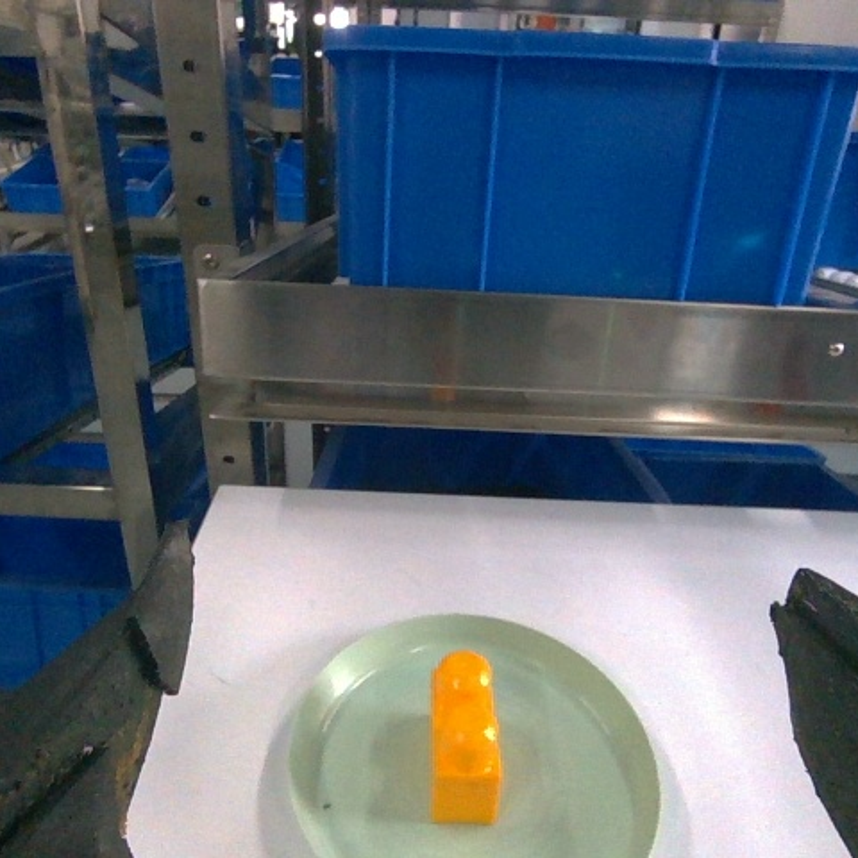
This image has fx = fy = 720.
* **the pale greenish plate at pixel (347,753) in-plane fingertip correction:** left 0.04 metres / down 0.26 metres
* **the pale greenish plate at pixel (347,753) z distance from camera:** 0.37 metres
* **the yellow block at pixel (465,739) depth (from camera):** 0.32 metres
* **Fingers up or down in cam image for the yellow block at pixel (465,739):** down
